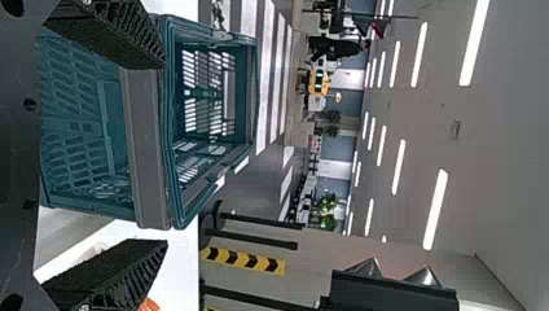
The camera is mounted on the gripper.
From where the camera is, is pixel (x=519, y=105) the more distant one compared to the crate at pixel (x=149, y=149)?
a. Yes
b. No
a.
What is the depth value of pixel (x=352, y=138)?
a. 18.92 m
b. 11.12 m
b.
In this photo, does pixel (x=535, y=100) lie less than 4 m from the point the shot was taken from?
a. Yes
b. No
a.
